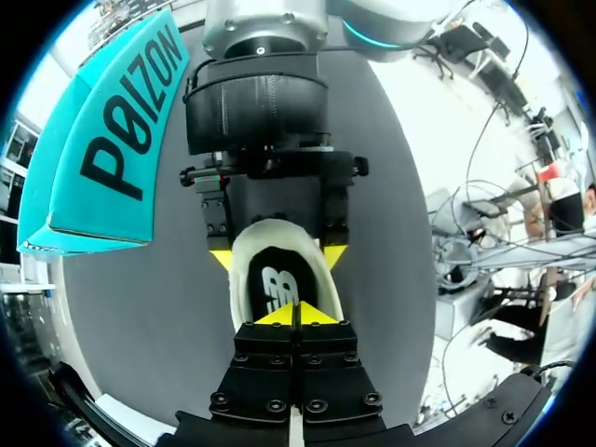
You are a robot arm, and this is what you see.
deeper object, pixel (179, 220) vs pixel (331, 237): Pixel (179, 220).
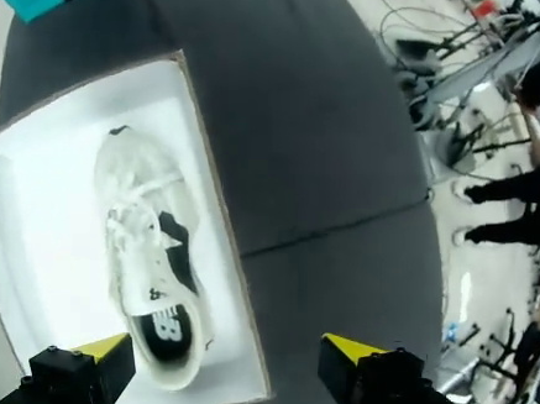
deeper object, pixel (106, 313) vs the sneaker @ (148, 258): Pixel (106, 313).
